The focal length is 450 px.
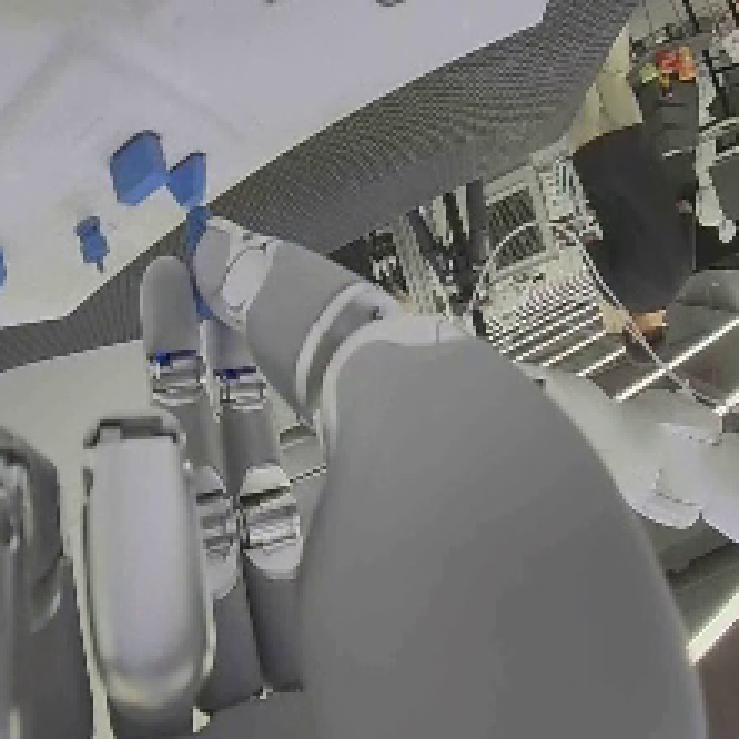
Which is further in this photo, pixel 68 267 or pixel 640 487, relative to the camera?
pixel 640 487

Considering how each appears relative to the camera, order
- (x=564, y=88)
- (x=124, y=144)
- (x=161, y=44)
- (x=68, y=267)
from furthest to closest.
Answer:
(x=564, y=88) → (x=68, y=267) → (x=124, y=144) → (x=161, y=44)

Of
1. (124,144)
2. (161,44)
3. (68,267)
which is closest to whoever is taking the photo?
(161,44)

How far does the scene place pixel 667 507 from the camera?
1.326 feet

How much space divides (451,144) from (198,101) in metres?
0.302

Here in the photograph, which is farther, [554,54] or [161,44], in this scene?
[554,54]

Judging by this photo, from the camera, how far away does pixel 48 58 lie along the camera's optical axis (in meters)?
0.105

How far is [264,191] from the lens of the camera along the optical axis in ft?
1.069

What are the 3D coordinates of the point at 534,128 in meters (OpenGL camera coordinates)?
(0.184, 0.217, -0.461)

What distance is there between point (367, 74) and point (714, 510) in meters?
0.463

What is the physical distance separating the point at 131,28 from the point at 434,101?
0.738 ft

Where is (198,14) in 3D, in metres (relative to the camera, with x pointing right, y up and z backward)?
(-0.054, 0.094, -0.124)

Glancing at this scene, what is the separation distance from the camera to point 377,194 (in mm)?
486

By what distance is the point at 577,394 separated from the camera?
37.0cm

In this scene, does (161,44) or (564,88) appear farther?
(564,88)

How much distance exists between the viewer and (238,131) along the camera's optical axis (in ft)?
0.693

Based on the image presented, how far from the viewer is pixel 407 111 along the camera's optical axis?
296 millimetres

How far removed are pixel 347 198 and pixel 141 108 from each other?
0.310 m

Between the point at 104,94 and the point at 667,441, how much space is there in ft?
1.629

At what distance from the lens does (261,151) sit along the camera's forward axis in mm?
248

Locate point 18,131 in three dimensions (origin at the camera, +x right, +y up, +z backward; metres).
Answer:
(-0.122, 0.071, -0.122)

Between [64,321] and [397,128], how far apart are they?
0.313 meters

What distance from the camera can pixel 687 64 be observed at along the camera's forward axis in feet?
4.406
